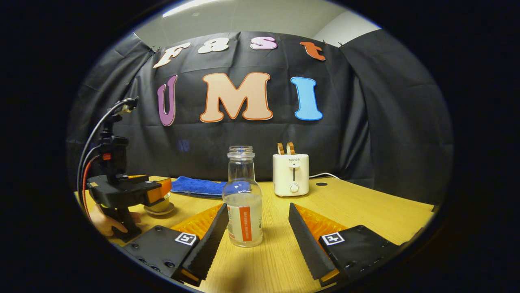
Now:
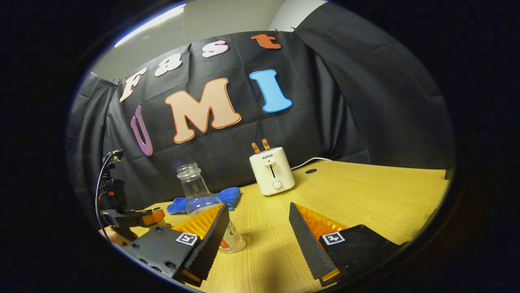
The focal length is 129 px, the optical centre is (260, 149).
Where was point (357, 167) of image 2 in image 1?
[364, 190]
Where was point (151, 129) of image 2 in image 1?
[179, 100]
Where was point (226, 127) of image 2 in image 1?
[256, 120]
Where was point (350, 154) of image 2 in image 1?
[357, 178]
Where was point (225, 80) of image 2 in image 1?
[267, 76]
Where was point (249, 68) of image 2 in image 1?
[292, 72]
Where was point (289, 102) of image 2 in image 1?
[320, 115]
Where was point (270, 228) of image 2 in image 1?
[287, 226]
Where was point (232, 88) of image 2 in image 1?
[272, 85]
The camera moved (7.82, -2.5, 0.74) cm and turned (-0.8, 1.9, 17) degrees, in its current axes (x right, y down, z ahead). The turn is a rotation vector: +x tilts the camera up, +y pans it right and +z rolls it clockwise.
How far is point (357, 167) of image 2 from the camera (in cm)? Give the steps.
In image 1: (364, 190)
Lens distortion: too large to triangulate
Estimated depth ≈ 38.2 cm
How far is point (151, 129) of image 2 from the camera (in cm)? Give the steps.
In image 1: (179, 100)
Lens distortion: too large to triangulate
Estimated depth ≈ 55.5 cm
